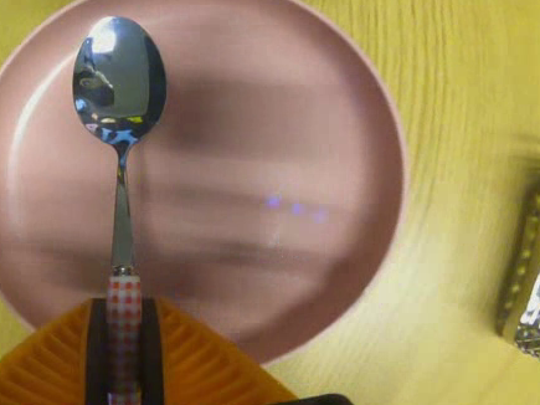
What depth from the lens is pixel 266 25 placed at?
186mm

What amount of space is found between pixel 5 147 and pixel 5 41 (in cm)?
8.7

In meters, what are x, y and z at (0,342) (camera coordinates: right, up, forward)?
(-0.150, -0.105, 0.193)

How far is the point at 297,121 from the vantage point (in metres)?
0.193

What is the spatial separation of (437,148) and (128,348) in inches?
7.05

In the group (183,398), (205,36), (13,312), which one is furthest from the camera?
(205,36)

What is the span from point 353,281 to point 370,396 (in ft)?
0.308

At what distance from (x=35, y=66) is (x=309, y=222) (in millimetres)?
162

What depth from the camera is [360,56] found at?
17.6 centimetres

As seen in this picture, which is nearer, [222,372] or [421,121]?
[222,372]

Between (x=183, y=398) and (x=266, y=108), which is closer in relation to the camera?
(x=183, y=398)

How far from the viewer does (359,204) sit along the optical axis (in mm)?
191

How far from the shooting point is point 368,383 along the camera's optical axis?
207mm

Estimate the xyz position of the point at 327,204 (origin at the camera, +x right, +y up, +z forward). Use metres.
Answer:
(0.028, -0.001, 0.194)

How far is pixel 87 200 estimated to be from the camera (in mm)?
186

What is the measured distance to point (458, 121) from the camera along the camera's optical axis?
205 mm

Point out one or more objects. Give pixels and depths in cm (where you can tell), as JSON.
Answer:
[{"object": "pink plate", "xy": [294, 185], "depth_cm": 19.4}, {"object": "metal spoon", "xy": [121, 97]}]

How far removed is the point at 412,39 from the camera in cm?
20.4
